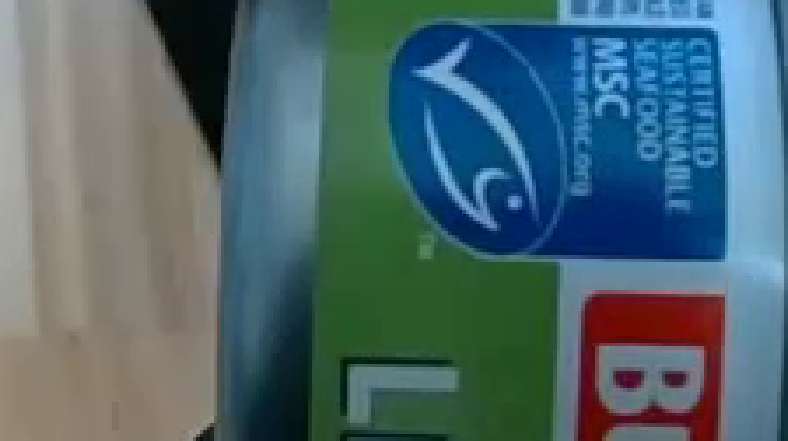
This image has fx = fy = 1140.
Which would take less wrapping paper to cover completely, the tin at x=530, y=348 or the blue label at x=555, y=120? the blue label
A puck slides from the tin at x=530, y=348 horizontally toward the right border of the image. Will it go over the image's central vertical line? no
